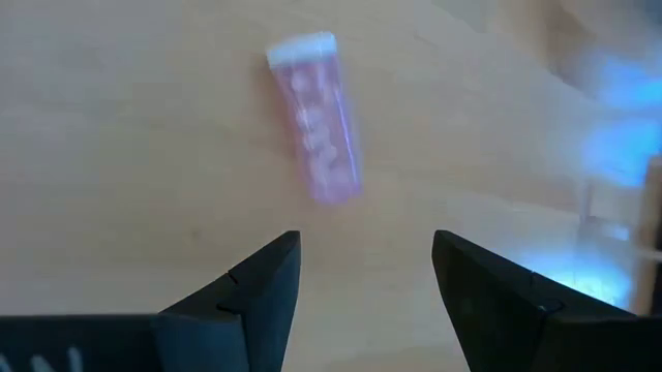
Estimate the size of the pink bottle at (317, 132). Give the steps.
Physical span: about 7.4 cm
Endpoints: (298, 37), (332, 203)
Span in the image = sqrt((332 - 298)^2 + (203 - 37)^2) = 169 px
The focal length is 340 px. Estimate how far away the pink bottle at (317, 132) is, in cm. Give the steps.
Distance from the camera = focal length * physical span / span in the image = 340 * 7.4 / 169 = 14.9 cm
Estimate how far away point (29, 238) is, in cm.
10.3
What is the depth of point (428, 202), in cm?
18.8
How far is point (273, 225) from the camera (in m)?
0.143
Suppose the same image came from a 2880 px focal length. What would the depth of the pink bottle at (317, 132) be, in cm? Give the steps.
Distance from the camera = focal length * physical span / span in the image = 2880 * 7.4 / 169 = 126.1 cm
